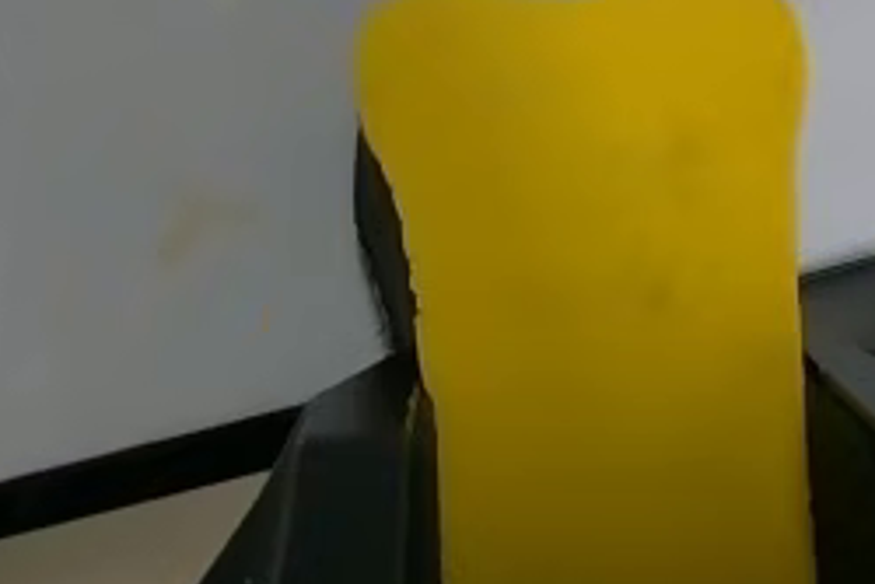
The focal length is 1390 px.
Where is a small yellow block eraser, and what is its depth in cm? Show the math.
Location: (582, 152)
Endpoints: (440, 477), (803, 450)
Apparent size = sqrt((803 - 440)^2 + (477 - 450)^2) = 364 px
Actual size: about 2.2 cm
Depth = focal length * actual size / apparent size = 1390 * 2.2 / 364 = 8.4 cm
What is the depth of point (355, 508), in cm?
7.5
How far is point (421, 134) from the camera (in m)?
0.087
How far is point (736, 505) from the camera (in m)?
0.082
